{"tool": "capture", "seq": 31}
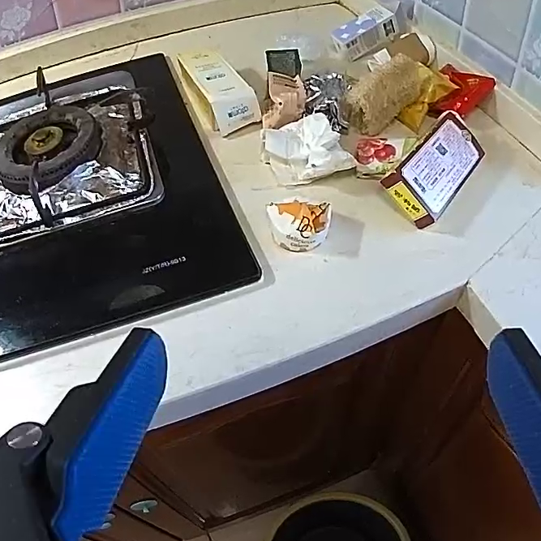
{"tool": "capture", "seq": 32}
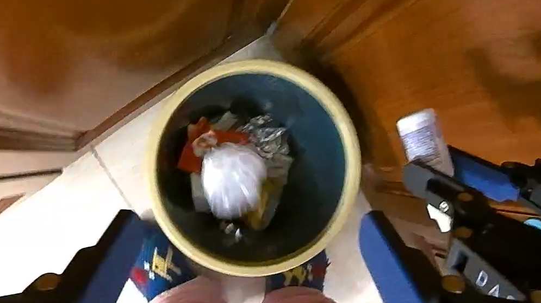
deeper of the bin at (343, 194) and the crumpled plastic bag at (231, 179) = crumpled plastic bag
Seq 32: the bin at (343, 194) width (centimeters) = 23.5
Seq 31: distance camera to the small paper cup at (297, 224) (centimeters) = 40.7
